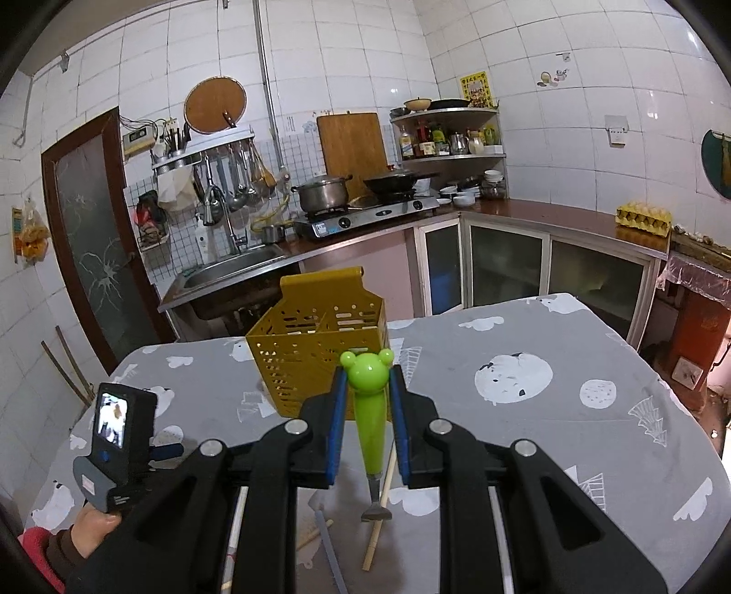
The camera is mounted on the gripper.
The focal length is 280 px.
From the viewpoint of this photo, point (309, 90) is 136.1 centimetres away.
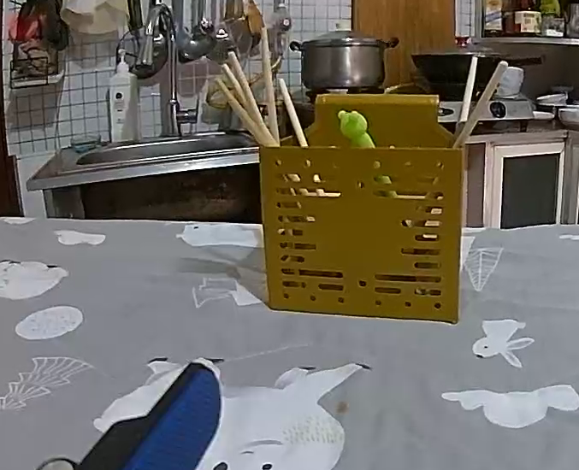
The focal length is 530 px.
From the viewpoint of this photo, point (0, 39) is 144.6 centimetres away.
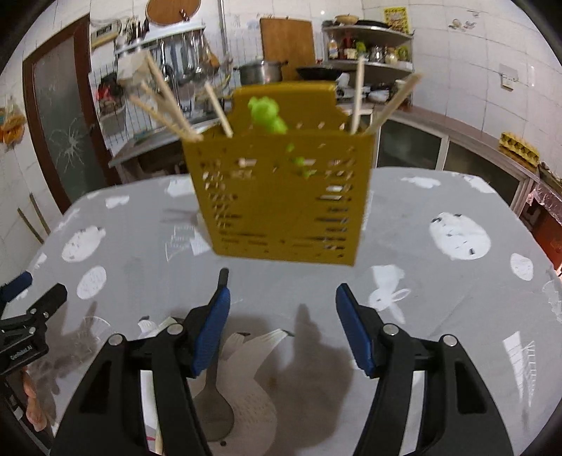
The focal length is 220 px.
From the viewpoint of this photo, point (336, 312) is 17.0 centimetres away.
